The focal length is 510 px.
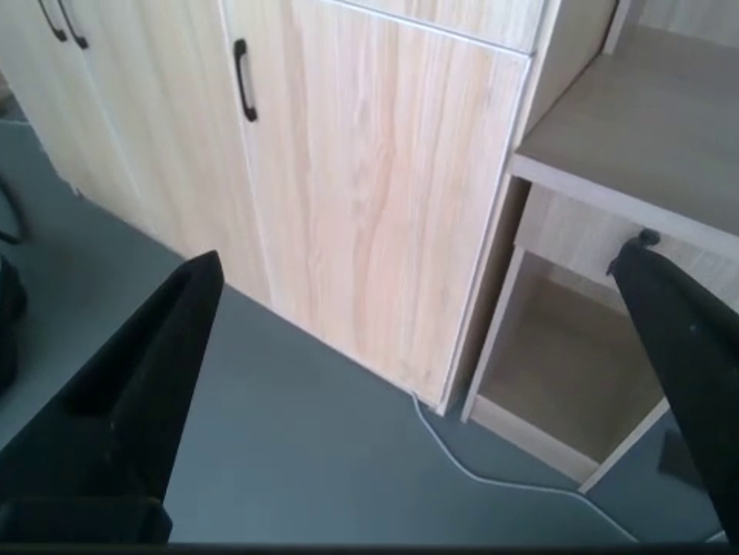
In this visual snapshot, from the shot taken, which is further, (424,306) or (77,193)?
(77,193)

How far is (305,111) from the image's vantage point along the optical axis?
690mm

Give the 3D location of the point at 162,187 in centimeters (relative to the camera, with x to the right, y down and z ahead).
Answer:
(-42.8, -18.6, 104.7)

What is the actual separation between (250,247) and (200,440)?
0.396 meters

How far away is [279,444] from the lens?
39.32 inches

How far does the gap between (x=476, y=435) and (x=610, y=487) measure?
268 mm

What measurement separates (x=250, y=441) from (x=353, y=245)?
1.544 ft

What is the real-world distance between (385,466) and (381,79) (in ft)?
2.331

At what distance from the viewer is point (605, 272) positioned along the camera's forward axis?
23.86 inches

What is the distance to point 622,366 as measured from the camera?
1001mm

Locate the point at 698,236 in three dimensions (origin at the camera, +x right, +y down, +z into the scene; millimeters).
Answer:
(329, -41, 504)

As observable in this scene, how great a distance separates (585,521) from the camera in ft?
3.046

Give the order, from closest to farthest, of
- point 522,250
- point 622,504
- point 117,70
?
point 522,250
point 117,70
point 622,504

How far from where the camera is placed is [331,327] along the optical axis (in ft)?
3.345

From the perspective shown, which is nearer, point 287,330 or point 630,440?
point 630,440

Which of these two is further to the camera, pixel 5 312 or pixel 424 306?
pixel 5 312

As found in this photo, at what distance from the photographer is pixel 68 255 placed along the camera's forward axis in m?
1.267

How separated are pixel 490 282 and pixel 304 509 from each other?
0.545 m

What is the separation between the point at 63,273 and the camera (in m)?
1.231

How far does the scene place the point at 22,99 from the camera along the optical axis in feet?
3.753

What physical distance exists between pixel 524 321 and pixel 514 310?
0.238 m

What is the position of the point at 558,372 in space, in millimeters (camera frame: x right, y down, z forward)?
(372, 188, 992)

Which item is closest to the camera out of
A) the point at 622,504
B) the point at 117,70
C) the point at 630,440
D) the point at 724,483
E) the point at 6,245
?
the point at 724,483
